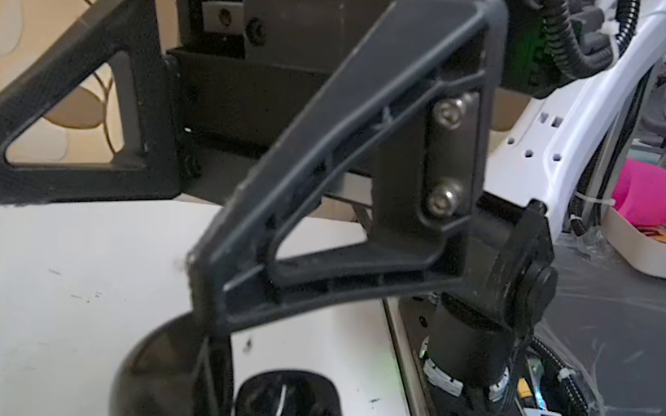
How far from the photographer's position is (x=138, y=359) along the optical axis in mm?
91

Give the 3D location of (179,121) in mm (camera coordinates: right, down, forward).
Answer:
(-53, -28, 182)

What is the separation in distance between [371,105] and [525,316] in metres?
0.32

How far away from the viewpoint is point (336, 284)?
110 millimetres

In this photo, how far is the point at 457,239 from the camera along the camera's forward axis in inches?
5.18

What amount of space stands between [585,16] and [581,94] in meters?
0.17

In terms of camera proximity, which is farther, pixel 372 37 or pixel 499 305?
pixel 499 305

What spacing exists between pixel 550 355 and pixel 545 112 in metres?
0.21

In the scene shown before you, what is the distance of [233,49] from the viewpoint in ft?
0.57

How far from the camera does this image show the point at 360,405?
16.57 inches

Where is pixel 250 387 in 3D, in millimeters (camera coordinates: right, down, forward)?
(-15, 29, 94)

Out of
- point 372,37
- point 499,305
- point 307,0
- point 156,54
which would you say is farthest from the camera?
point 499,305

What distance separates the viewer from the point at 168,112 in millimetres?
176

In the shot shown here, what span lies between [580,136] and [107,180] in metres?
0.34

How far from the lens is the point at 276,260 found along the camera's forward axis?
3.68 inches

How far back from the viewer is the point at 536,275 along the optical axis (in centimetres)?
37.7

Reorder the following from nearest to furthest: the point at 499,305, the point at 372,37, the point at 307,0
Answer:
the point at 372,37 < the point at 307,0 < the point at 499,305

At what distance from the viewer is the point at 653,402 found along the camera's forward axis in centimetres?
48.0

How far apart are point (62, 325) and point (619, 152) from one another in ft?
2.17

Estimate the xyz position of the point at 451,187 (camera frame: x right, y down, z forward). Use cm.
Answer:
(2.6, -0.4, 12.6)

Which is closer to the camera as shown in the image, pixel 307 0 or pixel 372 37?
pixel 372 37

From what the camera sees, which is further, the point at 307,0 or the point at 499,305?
the point at 499,305

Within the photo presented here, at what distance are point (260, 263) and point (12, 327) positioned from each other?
0.42 m
